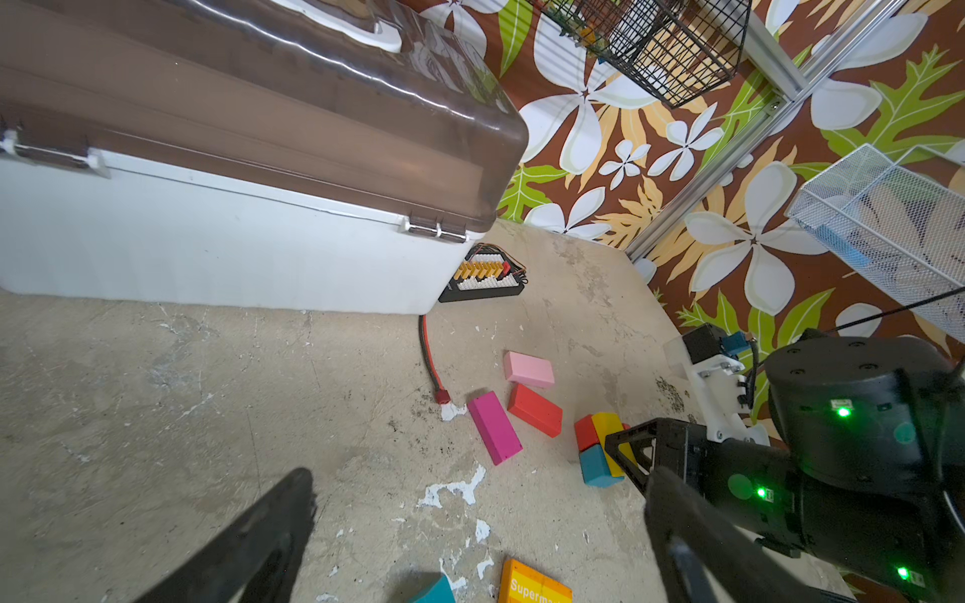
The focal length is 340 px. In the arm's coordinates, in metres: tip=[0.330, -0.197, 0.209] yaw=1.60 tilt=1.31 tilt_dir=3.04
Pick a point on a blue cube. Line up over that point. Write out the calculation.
Blue cube: pixel (594, 468)
Where the gripper would land: (333, 600)
Offset right in the image ≈ 0.226 m
Offset up in the image ≈ 0.107 m
Image right, in the arm's axes = (cos(yaw), sin(yaw)) = (cos(1.60), sin(1.60)) = (-0.029, 1.000)
Image up, in the arm's axes = (-sin(yaw), cos(yaw)) = (-1.000, -0.029)
Move = offset right × image right + offset up × image up = 0.226 × (-0.029, 1.000) + 0.107 × (-1.000, -0.029) = (-0.114, 0.223) m
New position = tip + move = (0.330, -0.197) + (-0.114, 0.223) = (0.216, 0.026) m
Distance to move = √((-0.114)² + 0.223²) = 0.250 m
Lined up to begin with (within 0.02 m)? 0.250 ≥ 0.02, so no
